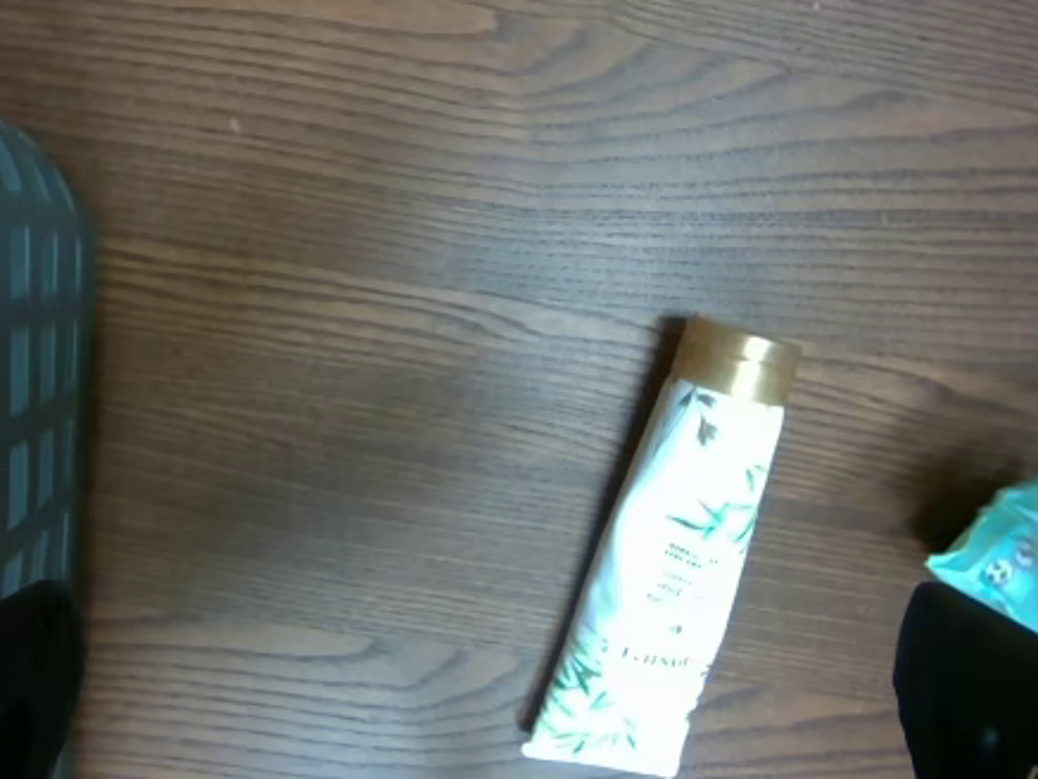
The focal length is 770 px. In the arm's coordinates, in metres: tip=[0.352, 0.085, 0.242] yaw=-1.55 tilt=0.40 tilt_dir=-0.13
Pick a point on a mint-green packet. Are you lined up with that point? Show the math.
Mint-green packet: at (1010, 564)
Spot straight below the gripper: (440, 398)
Gap right in the image ≈ 0.223 m
Gap up in the image ≈ -0.059 m
Image right, in the arm's axes = (cos(yaw), sin(yaw)) = (cos(-1.55), sin(-1.55)) = (0.021, -1.000)
Image up, in the arm's axes = (-sin(yaw), cos(yaw)) = (1.000, 0.021)
Move = gap right * image right + gap up * image up = 0.223 * (0.021, -1.000) + (-0.059) * (1.000, 0.021) = (-0.054, -0.224) m
New position = tip + move = (0.352, 0.085) + (-0.054, -0.224) = (0.298, -0.139) m
Length of the move = sqrt((-0.054)^2 + (-0.224)^2) = 0.230 m
Lined up (within 0.02 m)? 0.230 >= 0.02, so no
